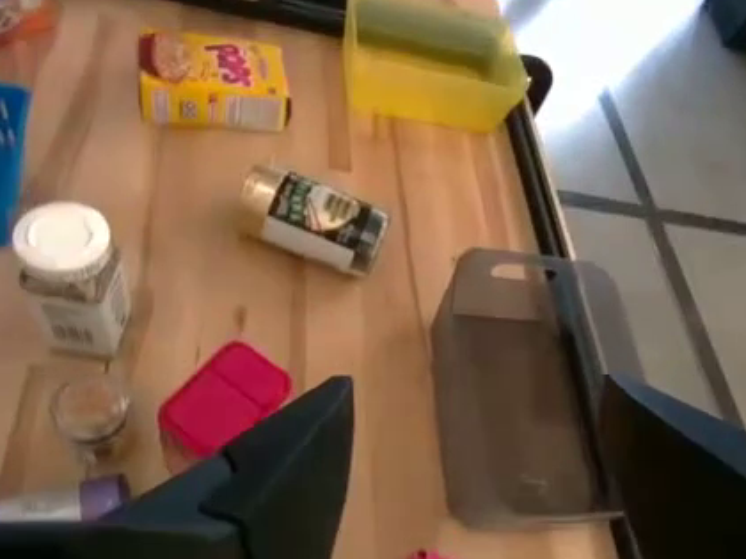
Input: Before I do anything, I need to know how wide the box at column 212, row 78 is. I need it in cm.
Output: 8.0 centimeters.
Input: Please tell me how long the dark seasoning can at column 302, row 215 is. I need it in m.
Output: 0.109 meters.
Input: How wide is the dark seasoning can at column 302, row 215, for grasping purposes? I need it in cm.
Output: 5.6 centimeters.
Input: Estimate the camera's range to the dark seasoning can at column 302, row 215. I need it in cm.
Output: 43.4 centimeters.
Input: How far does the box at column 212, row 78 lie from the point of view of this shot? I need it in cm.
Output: 48.9 centimeters.
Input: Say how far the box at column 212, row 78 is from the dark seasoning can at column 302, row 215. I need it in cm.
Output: 16.4 centimeters.
